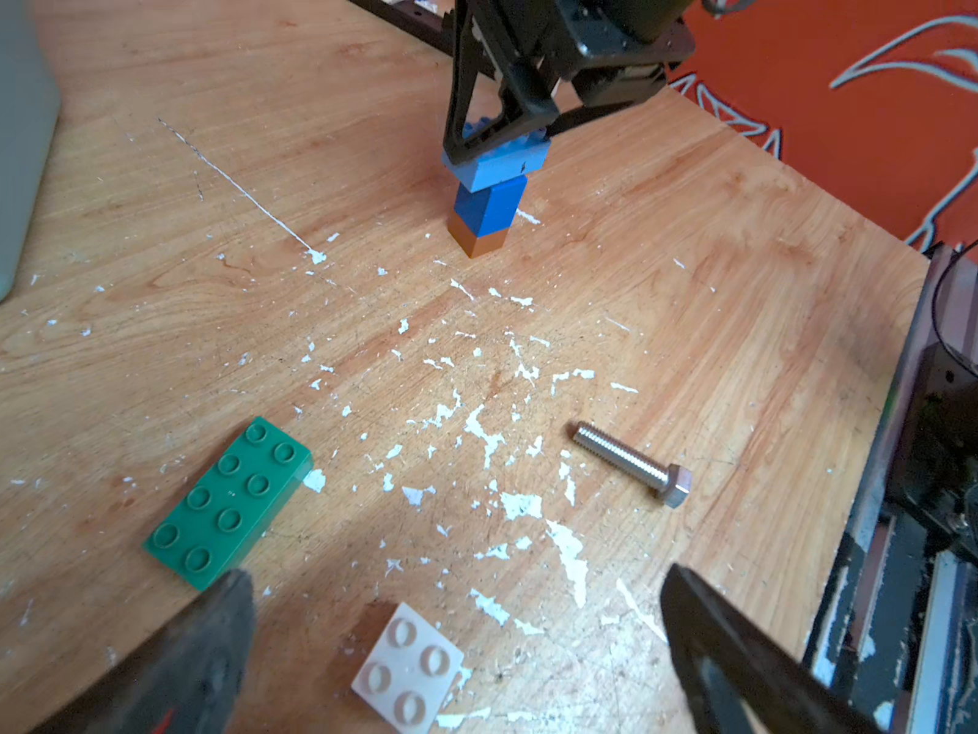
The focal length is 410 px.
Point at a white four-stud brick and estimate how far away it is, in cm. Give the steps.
Location: (409, 667)
Edge pixels: (372, 650), (447, 696)
Span in the image = √((447 - 372)² + (696 - 650)²) = 88 px
Actual span ≈ 3.3 cm
Distance from the camera = focal length · actual span / span in the image = 410 · 3.3 / 88 = 15.4 cm
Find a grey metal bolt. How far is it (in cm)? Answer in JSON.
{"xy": [631, 465], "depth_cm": 23.3}
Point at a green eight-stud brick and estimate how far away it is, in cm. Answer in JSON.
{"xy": [230, 501], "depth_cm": 17.7}
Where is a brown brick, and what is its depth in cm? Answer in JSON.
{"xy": [481, 245], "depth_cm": 30.4}
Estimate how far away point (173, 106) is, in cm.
32.7
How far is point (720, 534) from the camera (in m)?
0.235
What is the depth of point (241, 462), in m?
0.182
